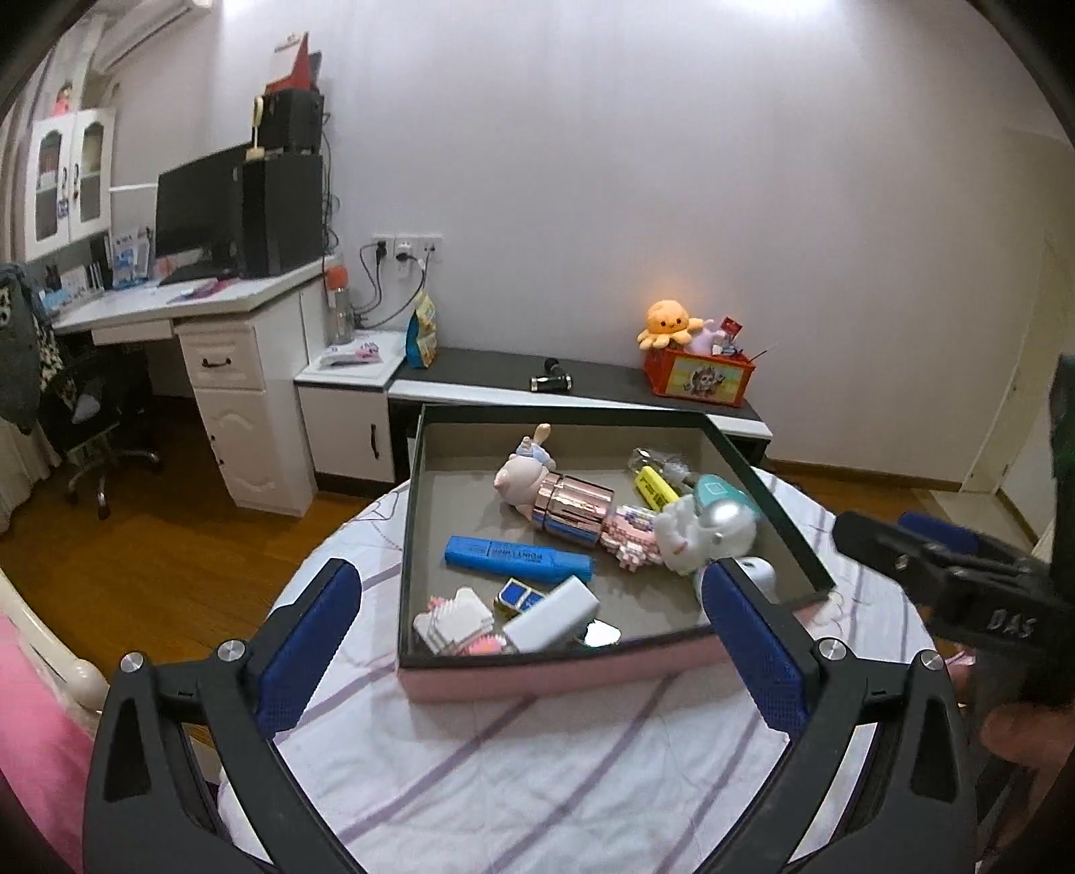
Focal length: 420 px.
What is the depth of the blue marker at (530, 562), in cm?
28.6
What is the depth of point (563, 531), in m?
0.294
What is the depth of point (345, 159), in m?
1.033
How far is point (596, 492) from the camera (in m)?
0.293
